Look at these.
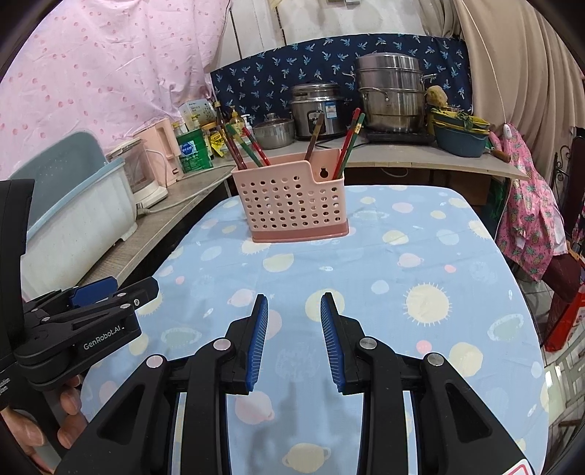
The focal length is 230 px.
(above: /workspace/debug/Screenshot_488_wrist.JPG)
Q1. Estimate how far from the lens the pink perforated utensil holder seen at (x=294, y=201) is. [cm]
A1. 37.0

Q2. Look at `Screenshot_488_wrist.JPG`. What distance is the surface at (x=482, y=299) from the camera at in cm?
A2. 22.4

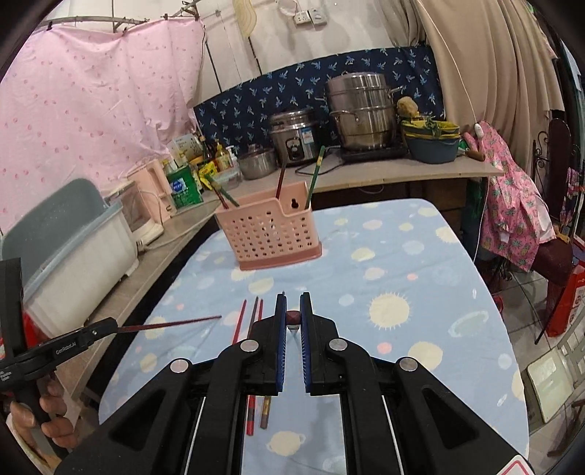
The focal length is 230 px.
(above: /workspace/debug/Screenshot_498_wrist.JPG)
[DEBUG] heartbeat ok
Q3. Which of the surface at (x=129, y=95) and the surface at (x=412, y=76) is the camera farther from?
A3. surface at (x=412, y=76)

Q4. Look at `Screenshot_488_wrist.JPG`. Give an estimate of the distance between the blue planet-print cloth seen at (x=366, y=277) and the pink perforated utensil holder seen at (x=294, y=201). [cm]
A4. 16.8

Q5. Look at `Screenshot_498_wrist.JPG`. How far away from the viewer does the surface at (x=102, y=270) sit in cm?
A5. 39.5

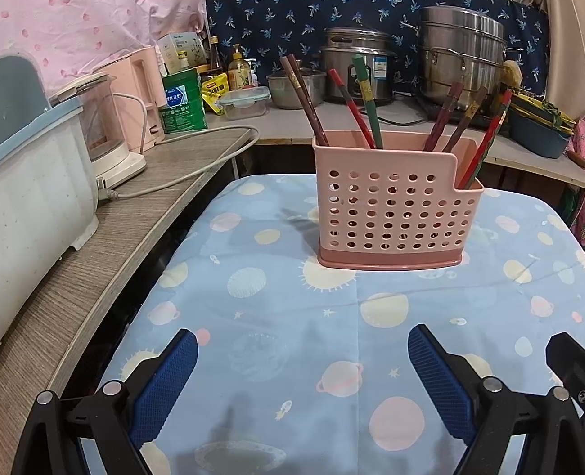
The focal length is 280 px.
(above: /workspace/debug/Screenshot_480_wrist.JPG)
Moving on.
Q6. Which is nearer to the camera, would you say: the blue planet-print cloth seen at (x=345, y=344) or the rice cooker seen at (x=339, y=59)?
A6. blue planet-print cloth

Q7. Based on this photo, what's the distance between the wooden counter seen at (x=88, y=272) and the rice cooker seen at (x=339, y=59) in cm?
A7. 82.7

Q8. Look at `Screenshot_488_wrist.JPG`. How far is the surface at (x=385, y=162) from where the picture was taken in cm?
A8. 59.9

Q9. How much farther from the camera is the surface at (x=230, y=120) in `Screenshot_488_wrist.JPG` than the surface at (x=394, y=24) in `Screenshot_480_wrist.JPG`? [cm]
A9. 25.1

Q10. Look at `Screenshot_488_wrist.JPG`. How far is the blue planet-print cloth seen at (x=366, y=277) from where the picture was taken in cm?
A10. 31.0

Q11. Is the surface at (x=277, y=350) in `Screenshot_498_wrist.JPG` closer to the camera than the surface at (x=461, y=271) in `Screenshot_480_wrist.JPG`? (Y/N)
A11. Y.

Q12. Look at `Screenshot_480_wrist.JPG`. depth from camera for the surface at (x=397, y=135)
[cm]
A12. 27.4

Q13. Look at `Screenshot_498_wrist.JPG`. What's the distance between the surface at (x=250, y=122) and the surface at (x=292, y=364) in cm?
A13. 128.5

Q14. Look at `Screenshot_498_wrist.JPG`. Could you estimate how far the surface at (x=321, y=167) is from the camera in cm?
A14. 90.1

